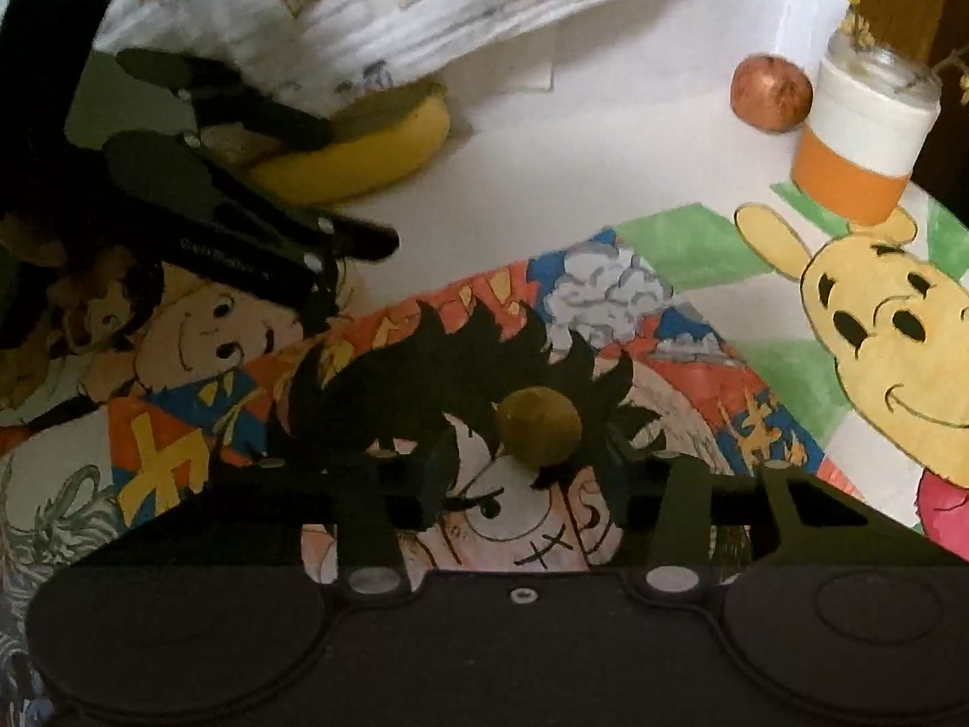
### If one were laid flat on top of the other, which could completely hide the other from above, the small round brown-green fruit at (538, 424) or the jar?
the jar

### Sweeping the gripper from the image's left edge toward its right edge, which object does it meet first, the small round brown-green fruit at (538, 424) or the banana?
the banana

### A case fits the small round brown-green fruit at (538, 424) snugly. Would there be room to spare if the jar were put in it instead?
no

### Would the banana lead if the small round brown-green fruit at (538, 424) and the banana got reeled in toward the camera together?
no

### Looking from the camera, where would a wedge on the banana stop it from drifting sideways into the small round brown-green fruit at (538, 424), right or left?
right

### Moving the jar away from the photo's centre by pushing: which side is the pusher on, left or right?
left

